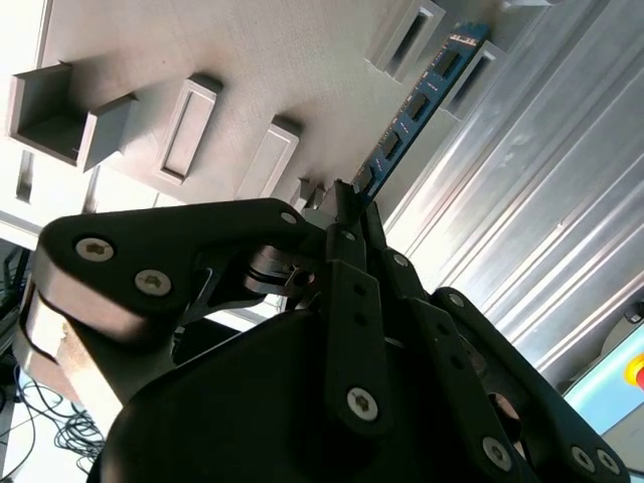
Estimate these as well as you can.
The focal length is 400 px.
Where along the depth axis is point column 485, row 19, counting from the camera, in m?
Roughly 0.194 metres.

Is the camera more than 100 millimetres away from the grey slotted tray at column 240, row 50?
Yes

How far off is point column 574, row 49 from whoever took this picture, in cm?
Looks like 20.5 centimetres.

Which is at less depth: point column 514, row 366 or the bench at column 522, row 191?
Point column 514, row 366 is nearer.

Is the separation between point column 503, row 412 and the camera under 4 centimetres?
No

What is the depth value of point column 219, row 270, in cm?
It's about 10.1 centimetres away.

